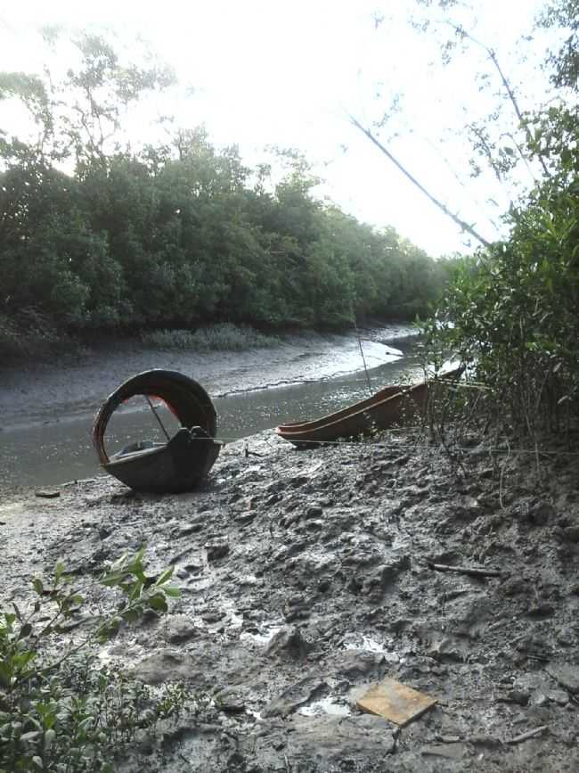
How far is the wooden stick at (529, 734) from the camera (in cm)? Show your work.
Edges: (506, 744), (548, 727)
Real span ~ 17.7 cm
Span in pixels = sqrt((548 - 506)**2 + (744 - 727)**2) = 45 px
Focal length ~ 640 px
Distance = focal length * real span / span in pixels = 640 * 17.7 / 45 = 251.7 cm
